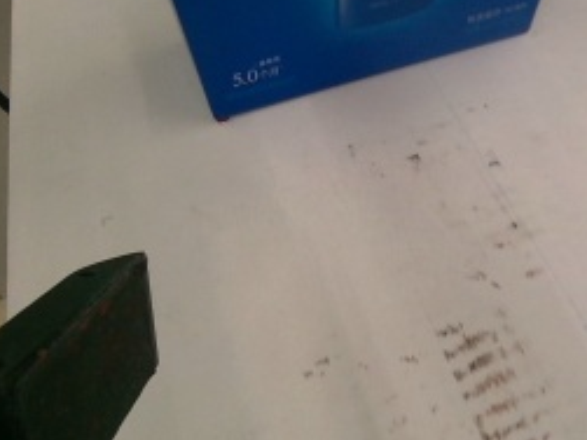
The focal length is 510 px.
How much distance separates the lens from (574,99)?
33.5 centimetres

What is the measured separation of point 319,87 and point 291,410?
218mm

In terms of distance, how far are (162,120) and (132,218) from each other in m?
0.08

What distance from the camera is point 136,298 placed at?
88 millimetres

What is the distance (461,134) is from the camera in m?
0.33

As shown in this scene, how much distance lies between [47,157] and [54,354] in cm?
32.3

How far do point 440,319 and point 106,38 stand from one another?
0.34 m

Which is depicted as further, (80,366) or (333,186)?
(333,186)

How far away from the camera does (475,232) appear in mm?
288

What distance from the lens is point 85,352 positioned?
0.240 feet

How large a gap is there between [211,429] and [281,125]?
198mm

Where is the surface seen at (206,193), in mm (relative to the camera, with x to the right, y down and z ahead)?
(-53, -17, 326)

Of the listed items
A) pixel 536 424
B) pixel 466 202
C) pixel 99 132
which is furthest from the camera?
pixel 99 132

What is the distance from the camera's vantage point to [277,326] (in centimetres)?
27.2

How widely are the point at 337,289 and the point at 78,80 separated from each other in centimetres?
25.7

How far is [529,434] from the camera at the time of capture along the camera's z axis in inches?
8.91

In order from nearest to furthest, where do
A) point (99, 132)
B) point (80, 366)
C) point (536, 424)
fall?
point (80, 366), point (536, 424), point (99, 132)

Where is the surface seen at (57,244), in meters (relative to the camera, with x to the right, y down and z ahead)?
(-0.141, 0.015, 0.316)

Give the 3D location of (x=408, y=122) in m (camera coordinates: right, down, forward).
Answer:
(0.078, -0.065, 0.339)

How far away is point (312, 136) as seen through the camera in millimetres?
342

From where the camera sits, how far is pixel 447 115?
339 mm

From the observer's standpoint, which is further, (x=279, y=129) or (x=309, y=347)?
(x=279, y=129)
